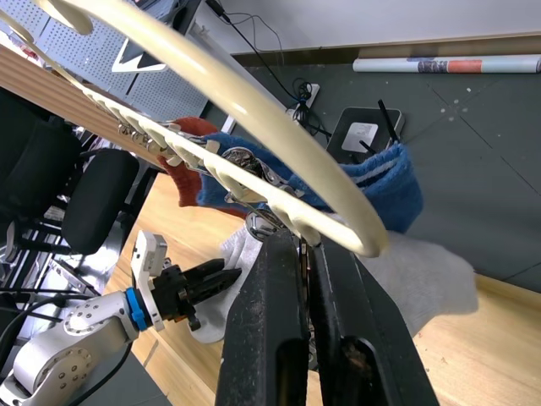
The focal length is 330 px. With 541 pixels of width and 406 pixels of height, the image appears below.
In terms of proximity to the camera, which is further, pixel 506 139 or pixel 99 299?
pixel 506 139

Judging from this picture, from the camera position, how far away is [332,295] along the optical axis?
67 millimetres

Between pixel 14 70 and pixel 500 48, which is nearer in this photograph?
pixel 14 70

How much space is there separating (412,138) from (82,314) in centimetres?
104.7

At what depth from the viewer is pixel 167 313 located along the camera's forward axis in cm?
36.0

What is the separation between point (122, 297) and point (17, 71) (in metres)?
0.28

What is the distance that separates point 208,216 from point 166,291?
0.22m

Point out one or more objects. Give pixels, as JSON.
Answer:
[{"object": "clip", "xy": [261, 222]}]

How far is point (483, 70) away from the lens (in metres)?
1.01

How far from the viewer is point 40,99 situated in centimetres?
38.8

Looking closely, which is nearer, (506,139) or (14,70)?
(14,70)

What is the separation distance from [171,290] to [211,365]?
0.11 meters

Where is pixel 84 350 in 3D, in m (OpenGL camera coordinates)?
(-0.177, -0.143, -0.311)

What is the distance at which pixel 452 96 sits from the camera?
1052 mm

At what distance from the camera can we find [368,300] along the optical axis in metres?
0.07

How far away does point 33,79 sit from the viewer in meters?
0.38

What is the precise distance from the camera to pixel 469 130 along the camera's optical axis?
3.227ft

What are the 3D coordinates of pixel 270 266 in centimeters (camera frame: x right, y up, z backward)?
(0.0, -1.5, -7.4)
